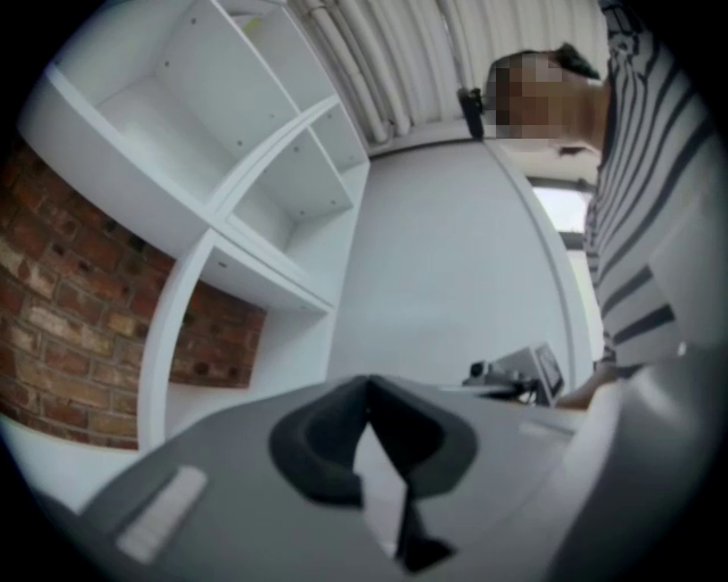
Prompt: Estimate depth: the surface at (x=398, y=276).
Response: 0.752 meters

Prompt: Estimate depth: the surface at (x=299, y=241).
Response: 0.532 meters

Prompt: Estimate depth: the surface at (x=280, y=149).
Response: 0.231 meters

Prompt: Estimate depth: the surface at (x=369, y=446).
Response: 0.453 meters

Prompt: Estimate depth: the surface at (x=270, y=248).
Response: 0.231 meters

Prompt: Estimate depth: the surface at (x=412, y=337).
Response: 0.623 meters

